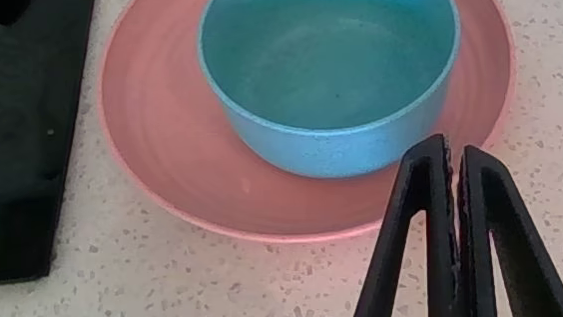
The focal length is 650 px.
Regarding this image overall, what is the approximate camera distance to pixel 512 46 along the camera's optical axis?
0.918 ft

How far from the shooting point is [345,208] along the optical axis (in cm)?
26.2

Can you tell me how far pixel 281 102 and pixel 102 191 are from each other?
0.319 ft

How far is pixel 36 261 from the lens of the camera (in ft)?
0.994

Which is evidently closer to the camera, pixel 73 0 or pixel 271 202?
pixel 271 202

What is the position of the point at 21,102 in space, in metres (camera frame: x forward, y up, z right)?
(0.357, 0.028, -0.129)

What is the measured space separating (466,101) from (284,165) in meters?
0.092

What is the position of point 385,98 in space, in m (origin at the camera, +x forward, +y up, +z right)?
(0.293, 0.027, 0.048)

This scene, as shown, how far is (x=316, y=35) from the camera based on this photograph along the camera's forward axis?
322mm

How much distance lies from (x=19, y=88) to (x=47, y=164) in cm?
5.3

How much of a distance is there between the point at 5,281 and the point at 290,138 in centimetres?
15.1

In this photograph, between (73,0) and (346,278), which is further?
(73,0)

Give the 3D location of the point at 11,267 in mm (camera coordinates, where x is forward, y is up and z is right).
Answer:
(304, -48, -115)

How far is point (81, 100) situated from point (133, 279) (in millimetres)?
103

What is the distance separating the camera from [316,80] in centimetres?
31.0

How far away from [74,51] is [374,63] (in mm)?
166

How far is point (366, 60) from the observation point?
305 millimetres

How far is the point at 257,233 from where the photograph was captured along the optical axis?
0.247m

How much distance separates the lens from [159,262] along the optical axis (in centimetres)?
30.8

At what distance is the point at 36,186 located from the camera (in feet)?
1.073
